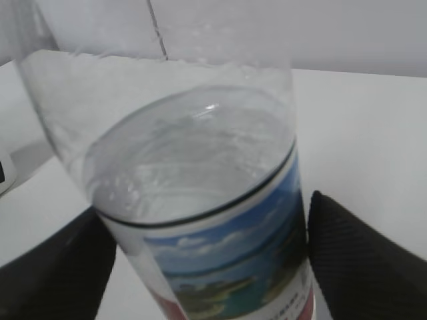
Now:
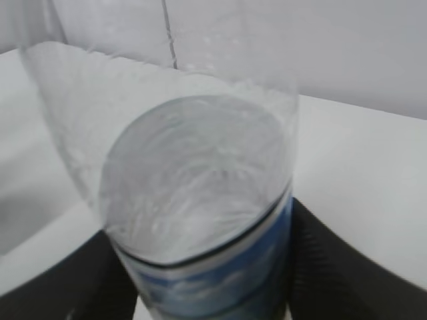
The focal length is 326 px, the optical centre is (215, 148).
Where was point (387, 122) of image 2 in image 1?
[378, 87]
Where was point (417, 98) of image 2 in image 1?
[405, 61]
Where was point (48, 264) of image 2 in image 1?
hidden
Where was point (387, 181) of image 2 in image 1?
[380, 141]
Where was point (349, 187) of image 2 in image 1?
[345, 152]
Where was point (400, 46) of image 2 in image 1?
[382, 12]
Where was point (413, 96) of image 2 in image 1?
[401, 59]
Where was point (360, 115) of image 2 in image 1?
[352, 83]
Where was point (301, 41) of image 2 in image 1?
[288, 20]
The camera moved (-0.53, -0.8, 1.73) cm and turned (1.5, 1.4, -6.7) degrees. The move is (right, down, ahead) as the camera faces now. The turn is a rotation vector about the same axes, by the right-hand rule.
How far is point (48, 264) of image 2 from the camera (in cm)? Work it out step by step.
Same point in image 1: hidden, so can't triangulate
Estimated depth ≈ 22.0 cm
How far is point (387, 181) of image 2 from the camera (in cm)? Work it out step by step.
Same point in image 1: (380, 141)
Lens distortion: small
Without the rotation = (380, 141) rotated by (-1.5, -1.4, 6.7) degrees = (369, 168)
Shift in x = 369 − 387 = -18 px
Pixels from centre = 369 − 215 = 154 px
Depth = (focal length × move right − pixels from centre × move ahead) / shift = (326 × (-0.53) − 154 × 1.73) / (-18) = (-172.78 − 266.42) / (-18) = -439.2 / (-18) = 24.4 cm
